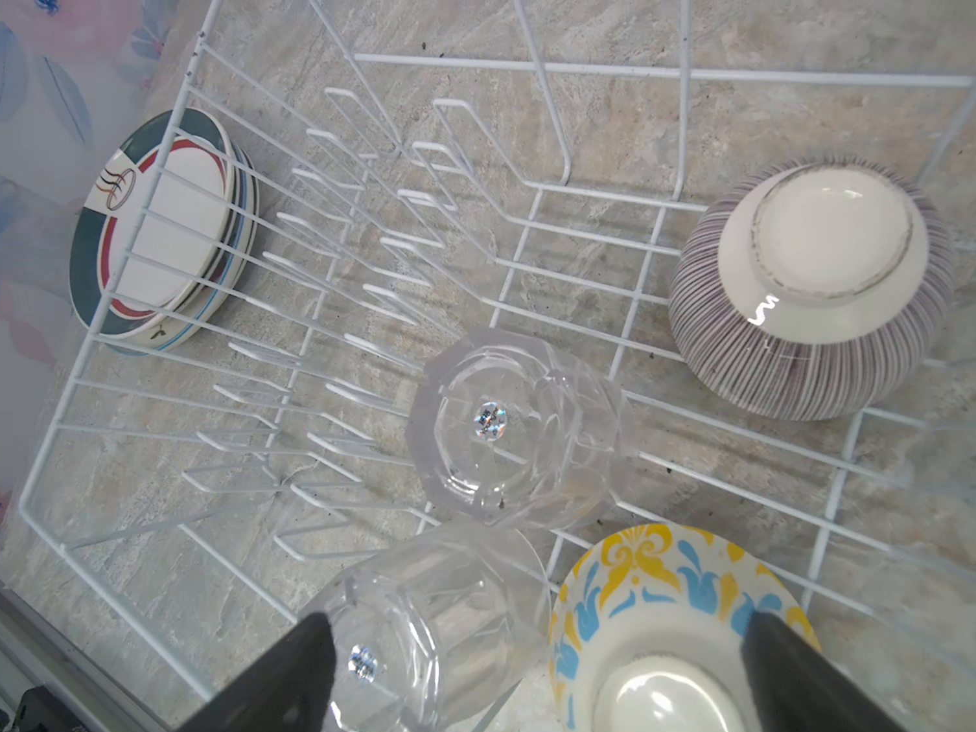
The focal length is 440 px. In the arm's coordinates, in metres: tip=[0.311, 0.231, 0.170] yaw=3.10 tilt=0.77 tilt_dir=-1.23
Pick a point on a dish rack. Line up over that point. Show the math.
Dish rack: pixel (346, 254)
Where the gripper would land: (616, 570)
Error right in the image ≈ -0.218 m
Error up in the image ≈ 0.211 m
Image right, in the arm's axes = (cos(yaw), sin(yaw)) = (cos(3.10), sin(3.10)) = (-0.999, 0.042)
Image up, in the arm's axes = (-sin(yaw), cos(yaw)) = (-0.042, -0.999)
Move = error right × image right + error up × image up = -0.218 × (-0.999, 0.042) + 0.211 × (-0.042, -0.999) = (0.209, -0.220) m
Goal = tip + move = (0.311, 0.231) + (0.209, -0.220) = (0.520, 0.011) m
Distance to move = √(0.209² + (-0.220)²) = 0.303 m
Lined up before the move (within 0.02 m)? 0.303 ≥ 0.02, so no
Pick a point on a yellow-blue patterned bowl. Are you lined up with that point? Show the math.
Yellow-blue patterned bowl: pixel (661, 594)
Where the gripper would land: (616, 570)
Error right in the image ≈ 0.019 m
Error up in the image ≈ -0.006 m
Image right, in the arm's axes = (cos(yaw), sin(yaw)) = (cos(3.10), sin(3.10)) = (-0.999, 0.042)
Image up, in the arm's axes = (-sin(yaw), cos(yaw)) = (-0.042, -0.999)
Move = error right × image right + error up × image up = 0.019 × (-0.999, 0.042) + (-0.006) × (-0.042, -0.999) = (-0.019, 0.007) m
Goal = tip + move = (0.311, 0.231) + (-0.019, 0.007) = (0.292, 0.238) m
Distance to move = √((-0.019)² + 0.007²) = 0.02025 m
Lined up (within 0.02 m)? 0.02025 ≥ 0.02, so no
